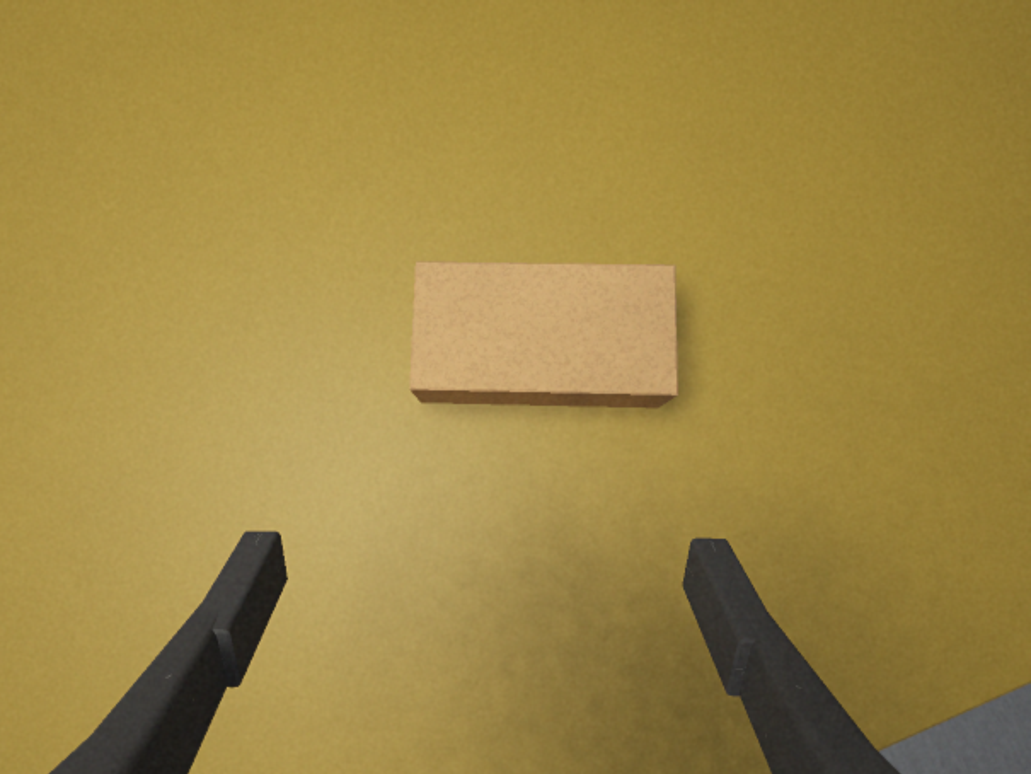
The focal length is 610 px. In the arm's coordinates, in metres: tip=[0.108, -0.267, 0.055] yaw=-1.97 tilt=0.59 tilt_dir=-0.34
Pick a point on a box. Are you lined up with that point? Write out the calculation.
Box: pixel (544, 335)
Spot straight below the gripper: (496, 533)
Error right in the picture ≈ 0.018 m
Error up in the picture ≈ 0.083 m
Picture right, in the arm's axes = (cos(yaw), sin(yaw)) = (cos(-1.97), sin(-1.97)) = (-0.389, -0.921)
Picture up, in the arm's axes = (-sin(yaw), cos(yaw)) = (0.921, -0.389)
Move = error right × picture right + error up × picture up = 0.018 × (-0.389, -0.921) + 0.083 × (0.921, -0.389) = (0.069, -0.049) m
Goal = tip + move = (0.108, -0.267) + (0.069, -0.049) = (0.177, -0.316) m
Length of the move = √(0.069² + (-0.049)²) = 0.085 m
Lined up (within 0.02 m)? 0.085 ≥ 0.02, so no
